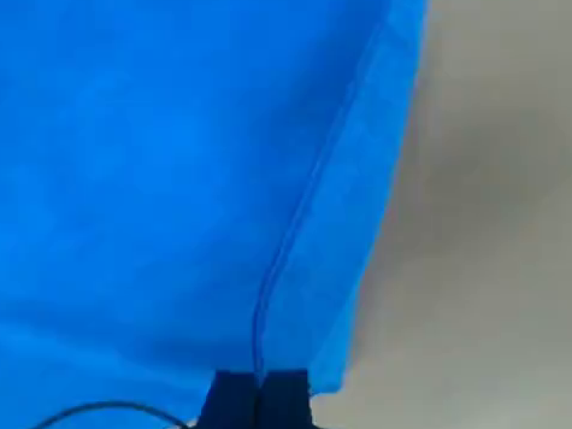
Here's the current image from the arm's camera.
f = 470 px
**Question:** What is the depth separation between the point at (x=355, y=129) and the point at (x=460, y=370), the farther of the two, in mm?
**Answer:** 57 mm.

